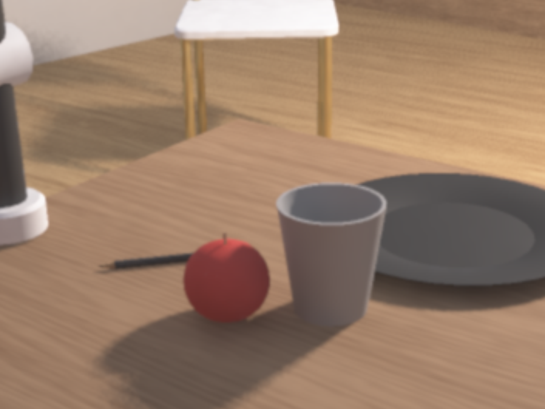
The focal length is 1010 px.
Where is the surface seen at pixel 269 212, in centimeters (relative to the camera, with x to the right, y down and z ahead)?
(-0.3, 0.8, 104.6)

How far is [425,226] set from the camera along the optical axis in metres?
0.996

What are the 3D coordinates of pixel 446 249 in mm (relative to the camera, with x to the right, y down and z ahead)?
(163, 42, 946)

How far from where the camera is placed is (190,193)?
1.098 metres

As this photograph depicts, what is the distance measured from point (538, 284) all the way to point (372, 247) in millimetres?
177

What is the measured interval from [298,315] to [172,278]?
0.446 feet

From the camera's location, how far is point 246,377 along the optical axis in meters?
0.752

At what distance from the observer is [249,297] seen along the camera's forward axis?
2.630ft

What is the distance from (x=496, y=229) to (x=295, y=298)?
0.848 feet

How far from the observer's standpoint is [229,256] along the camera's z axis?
80.2 centimetres

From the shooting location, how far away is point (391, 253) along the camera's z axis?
93.8 cm

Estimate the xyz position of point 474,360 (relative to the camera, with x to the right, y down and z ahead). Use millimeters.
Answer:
(155, 119, 770)

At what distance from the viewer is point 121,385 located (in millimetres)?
745

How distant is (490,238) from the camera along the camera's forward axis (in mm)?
966

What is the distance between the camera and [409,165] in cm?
116.5
